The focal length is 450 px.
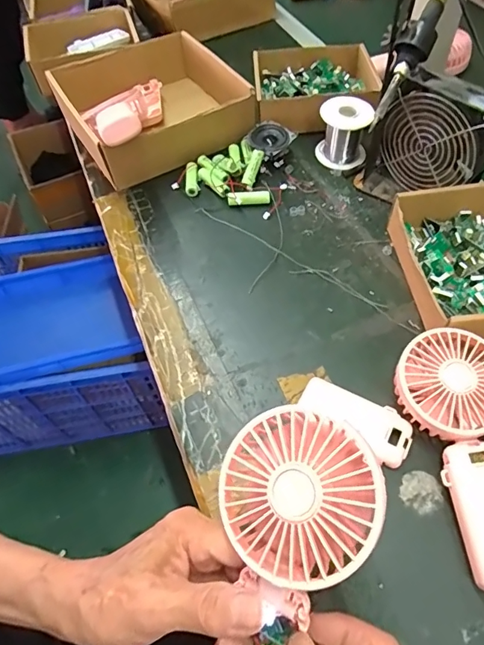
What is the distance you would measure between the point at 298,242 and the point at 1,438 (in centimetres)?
86.9

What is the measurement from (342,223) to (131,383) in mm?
585

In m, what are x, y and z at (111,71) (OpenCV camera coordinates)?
(-0.187, -0.360, 0.635)

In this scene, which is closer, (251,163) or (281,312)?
(281,312)

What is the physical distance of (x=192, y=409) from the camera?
39.7 centimetres

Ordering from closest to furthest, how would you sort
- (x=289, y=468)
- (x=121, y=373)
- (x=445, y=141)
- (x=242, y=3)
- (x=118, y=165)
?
(x=289, y=468), (x=445, y=141), (x=118, y=165), (x=242, y=3), (x=121, y=373)

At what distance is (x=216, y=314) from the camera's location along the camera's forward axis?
447mm

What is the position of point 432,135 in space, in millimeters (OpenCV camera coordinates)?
(202, -198, 450)

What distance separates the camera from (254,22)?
751 mm

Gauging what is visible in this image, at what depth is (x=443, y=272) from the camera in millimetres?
430

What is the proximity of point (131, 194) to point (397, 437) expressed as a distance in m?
0.41

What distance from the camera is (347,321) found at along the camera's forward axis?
432mm

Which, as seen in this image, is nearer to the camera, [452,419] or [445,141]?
[452,419]

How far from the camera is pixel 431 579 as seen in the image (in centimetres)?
32.0

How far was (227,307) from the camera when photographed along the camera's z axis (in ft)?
1.47

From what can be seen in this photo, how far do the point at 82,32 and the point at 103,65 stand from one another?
0.17 m

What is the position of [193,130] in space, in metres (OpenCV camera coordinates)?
(-0.058, -0.232, 0.532)

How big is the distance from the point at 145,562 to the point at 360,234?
1.239 feet

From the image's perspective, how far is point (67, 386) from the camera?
881 millimetres

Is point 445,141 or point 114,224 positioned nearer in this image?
point 445,141

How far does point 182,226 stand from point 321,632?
0.40 meters

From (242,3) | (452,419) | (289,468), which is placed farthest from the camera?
(242,3)

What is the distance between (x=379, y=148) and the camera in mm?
504
